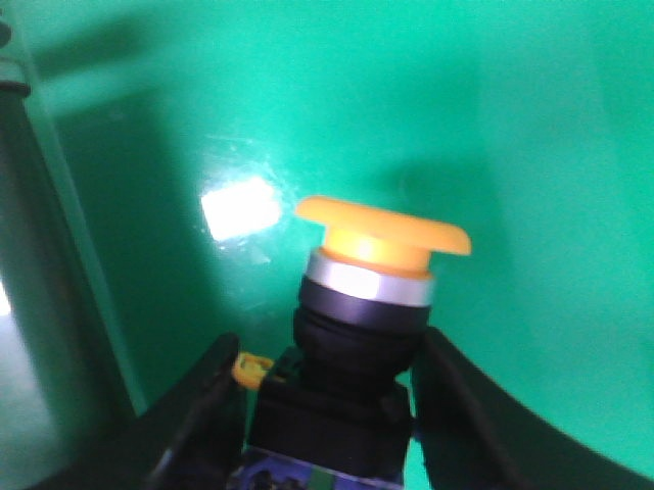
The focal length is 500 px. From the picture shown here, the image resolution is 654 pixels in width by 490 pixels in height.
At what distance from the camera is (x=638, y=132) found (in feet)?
0.53

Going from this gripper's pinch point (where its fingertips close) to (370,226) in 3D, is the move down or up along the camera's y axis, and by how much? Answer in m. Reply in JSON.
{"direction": "up", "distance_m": 0.033}

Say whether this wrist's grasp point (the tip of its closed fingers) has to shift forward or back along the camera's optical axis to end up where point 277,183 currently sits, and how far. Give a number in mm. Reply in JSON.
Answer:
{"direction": "forward", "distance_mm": 47}

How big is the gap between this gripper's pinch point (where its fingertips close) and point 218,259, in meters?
0.07

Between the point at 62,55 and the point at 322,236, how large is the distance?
9.7cm

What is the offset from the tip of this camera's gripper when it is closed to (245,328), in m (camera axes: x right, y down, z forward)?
(-0.029, 0.000, 0.051)

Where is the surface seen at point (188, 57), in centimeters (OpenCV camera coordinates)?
(-4.2, -5.5, 15.8)

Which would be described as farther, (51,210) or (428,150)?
(428,150)

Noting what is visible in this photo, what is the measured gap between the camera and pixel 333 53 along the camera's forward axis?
0.524 feet

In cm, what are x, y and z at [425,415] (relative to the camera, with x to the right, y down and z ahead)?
(1.6, 2.8, 7.8)

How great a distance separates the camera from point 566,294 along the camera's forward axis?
0.550ft

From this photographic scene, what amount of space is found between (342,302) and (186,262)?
0.08m

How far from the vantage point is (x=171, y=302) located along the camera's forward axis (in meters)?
0.17

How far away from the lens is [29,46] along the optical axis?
6.04 inches

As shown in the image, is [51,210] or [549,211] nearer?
[51,210]

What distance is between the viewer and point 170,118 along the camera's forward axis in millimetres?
159

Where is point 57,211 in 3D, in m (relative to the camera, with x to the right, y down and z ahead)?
(-0.059, -0.005, 0.112)

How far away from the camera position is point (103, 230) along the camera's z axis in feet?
0.53

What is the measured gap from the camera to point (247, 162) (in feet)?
0.53

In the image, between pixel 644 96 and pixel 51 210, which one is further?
pixel 644 96

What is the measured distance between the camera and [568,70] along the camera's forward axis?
6.25 inches

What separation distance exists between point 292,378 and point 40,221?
6.1cm

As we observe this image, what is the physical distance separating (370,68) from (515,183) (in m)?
0.06

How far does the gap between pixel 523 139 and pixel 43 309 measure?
14.1 centimetres

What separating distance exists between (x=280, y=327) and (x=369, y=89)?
0.271 feet
